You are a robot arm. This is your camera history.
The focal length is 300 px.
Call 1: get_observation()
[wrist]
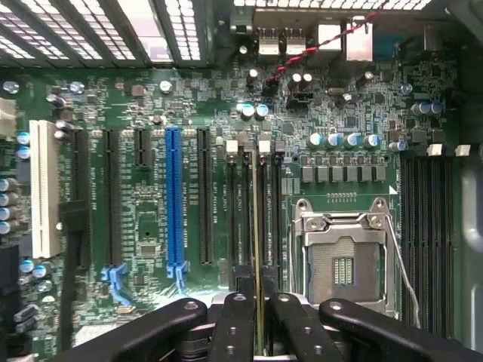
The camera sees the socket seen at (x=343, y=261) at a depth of 210 mm.
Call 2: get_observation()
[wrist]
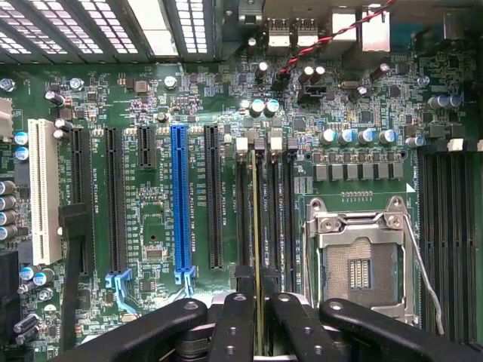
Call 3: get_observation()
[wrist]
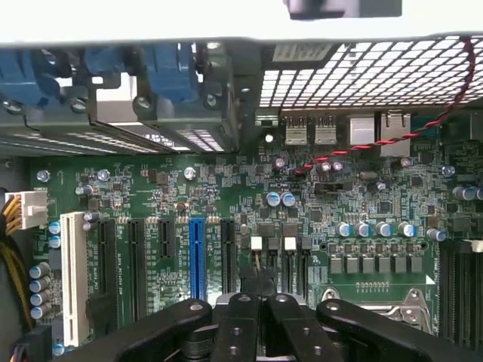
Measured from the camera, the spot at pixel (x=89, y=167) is 202 mm away.
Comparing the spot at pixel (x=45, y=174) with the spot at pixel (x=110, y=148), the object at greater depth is the spot at pixel (x=45, y=174).
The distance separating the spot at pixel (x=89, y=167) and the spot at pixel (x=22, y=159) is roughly 45 mm.
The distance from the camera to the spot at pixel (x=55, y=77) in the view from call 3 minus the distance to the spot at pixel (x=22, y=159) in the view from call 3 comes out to -114 mm.
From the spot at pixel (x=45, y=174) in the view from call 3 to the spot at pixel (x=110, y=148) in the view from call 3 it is 76 mm.
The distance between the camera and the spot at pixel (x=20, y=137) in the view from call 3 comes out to 112 mm.
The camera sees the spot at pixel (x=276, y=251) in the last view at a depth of 188 mm.
